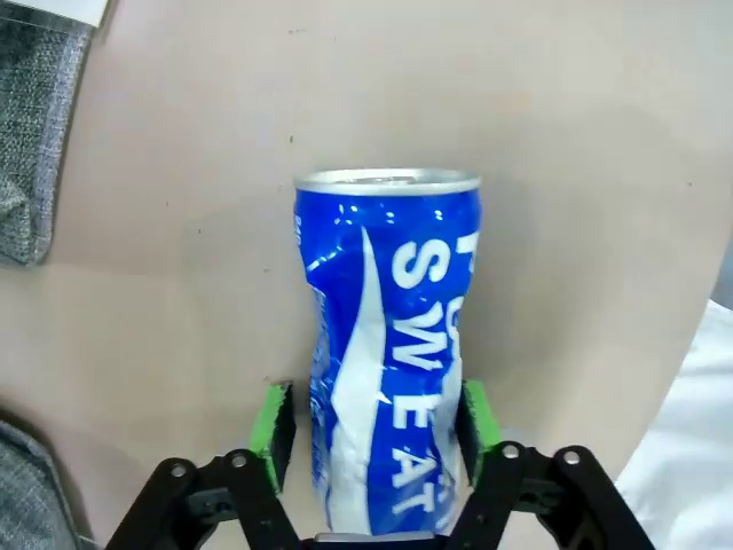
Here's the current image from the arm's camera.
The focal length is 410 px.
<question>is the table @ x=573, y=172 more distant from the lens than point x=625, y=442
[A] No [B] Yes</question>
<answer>A</answer>
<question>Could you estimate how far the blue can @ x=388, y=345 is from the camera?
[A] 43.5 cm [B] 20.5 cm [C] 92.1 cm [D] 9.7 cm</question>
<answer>D</answer>
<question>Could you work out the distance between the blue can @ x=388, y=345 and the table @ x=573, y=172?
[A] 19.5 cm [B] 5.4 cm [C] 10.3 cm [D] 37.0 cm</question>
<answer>C</answer>
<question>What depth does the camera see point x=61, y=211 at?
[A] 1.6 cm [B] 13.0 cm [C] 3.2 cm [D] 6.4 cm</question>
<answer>B</answer>
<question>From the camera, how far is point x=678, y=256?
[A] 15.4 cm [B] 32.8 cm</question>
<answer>A</answer>
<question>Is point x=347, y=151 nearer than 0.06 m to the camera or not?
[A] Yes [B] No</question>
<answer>B</answer>
